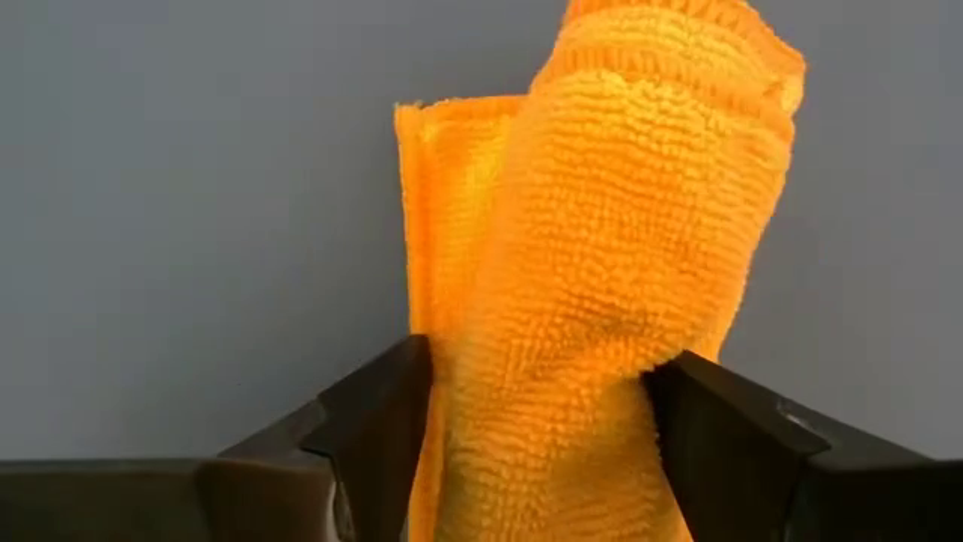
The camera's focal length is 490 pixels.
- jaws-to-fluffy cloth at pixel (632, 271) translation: Right 1.5 centimeters, then up 2.7 centimeters, then back 1.8 centimeters
